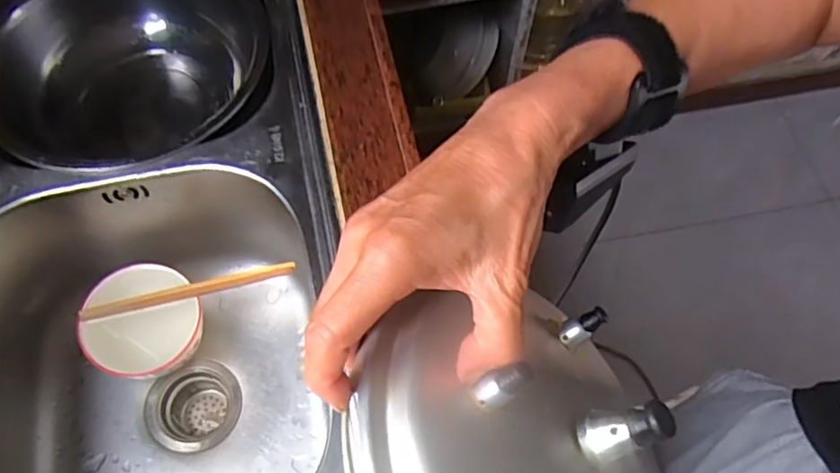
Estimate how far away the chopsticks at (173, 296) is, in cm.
66.3
